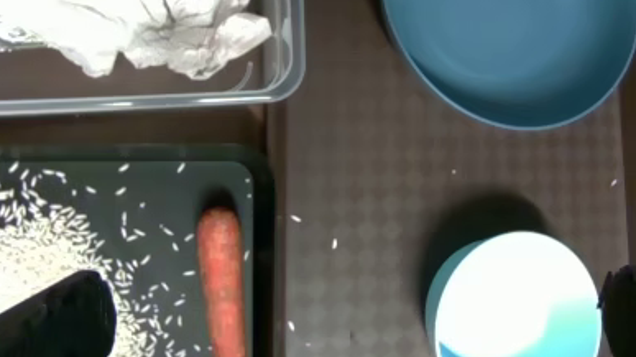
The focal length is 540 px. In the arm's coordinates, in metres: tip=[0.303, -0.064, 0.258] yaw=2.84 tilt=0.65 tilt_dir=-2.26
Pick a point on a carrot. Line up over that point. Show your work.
Carrot: pixel (216, 227)
Going straight down, the gripper lands at: (237, 214)
Offset right in the picture ≈ -0.014 m
Offset up in the picture ≈ -0.008 m
Picture right, in the arm's axes = (cos(yaw), sin(yaw)) = (cos(2.84), sin(2.84)) = (-0.955, 0.297)
Picture up, in the arm's axes = (-sin(yaw), cos(yaw)) = (-0.297, -0.955)
Move = offset right × picture right + offset up × picture up = -0.014 × (-0.955, 0.297) + (-0.008) × (-0.297, -0.955) = (0.016, 0.003) m
Goal = tip + move = (0.303, -0.064) + (0.016, 0.003) = (0.319, -0.061) m
Length of the move = √(0.016² + 0.003²) = 0.016 m
Lined up to begin with (within 0.02 m)? 0.016 < 0.02, so yes
